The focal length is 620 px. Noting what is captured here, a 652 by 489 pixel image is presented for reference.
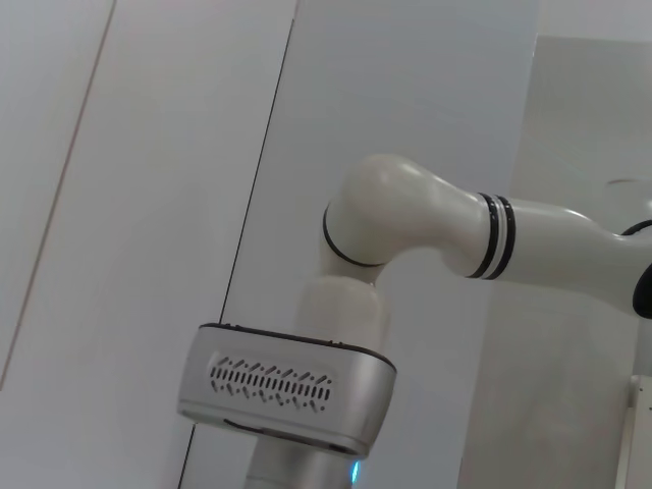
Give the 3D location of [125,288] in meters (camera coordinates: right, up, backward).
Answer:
(-0.226, -0.048, -0.730)

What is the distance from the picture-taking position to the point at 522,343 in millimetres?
1771

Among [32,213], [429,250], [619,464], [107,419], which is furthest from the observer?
[619,464]

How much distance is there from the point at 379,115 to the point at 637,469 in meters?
1.25

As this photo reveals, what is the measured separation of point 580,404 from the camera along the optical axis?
170.5 centimetres

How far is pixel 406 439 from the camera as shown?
870 mm

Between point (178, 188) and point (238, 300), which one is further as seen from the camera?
point (238, 300)

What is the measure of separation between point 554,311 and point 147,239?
134.8 cm

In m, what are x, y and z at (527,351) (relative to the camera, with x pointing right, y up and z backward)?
(0.587, -0.295, -1.763)

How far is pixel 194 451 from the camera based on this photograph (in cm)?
92.5

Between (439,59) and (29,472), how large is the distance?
2.611 ft

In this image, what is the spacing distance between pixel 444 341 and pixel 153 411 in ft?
1.35

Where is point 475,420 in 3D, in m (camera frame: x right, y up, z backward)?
(0.440, -0.488, -1.763)

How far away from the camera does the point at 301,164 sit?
99.3 cm

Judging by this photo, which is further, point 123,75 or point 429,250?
point 429,250

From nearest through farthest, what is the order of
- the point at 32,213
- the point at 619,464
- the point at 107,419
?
the point at 32,213 → the point at 107,419 → the point at 619,464

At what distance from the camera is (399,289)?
0.92 m

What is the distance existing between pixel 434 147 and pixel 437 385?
35.9cm

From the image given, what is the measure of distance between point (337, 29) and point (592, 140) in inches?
43.77

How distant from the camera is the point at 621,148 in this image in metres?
1.80

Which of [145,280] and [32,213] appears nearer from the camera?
[32,213]

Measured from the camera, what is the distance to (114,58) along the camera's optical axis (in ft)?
2.14

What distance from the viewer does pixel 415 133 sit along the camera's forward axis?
967mm
